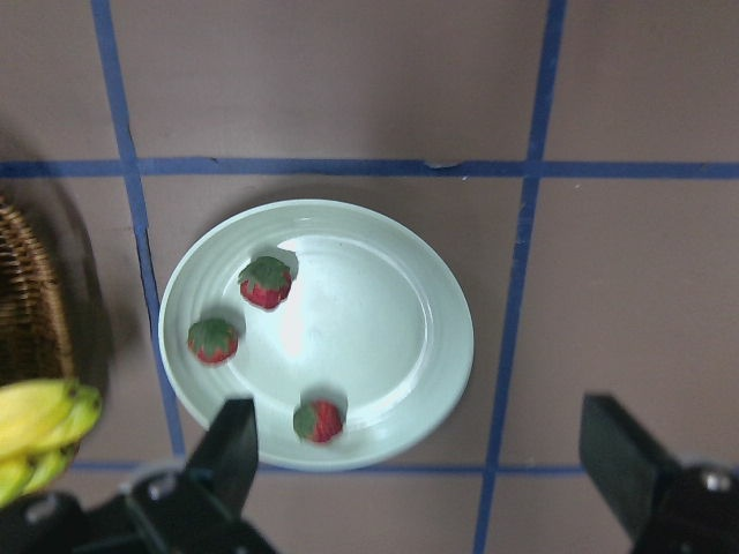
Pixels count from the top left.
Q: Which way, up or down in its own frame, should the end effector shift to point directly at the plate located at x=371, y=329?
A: Down.
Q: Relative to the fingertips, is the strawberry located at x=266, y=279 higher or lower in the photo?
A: Higher.
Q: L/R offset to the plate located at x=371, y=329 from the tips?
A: Left by 0.8 in.
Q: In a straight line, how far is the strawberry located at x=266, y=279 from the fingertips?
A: ~7.0 in.
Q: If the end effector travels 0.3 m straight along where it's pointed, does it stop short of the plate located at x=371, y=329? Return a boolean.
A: False
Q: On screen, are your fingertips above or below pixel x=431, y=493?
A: Above.
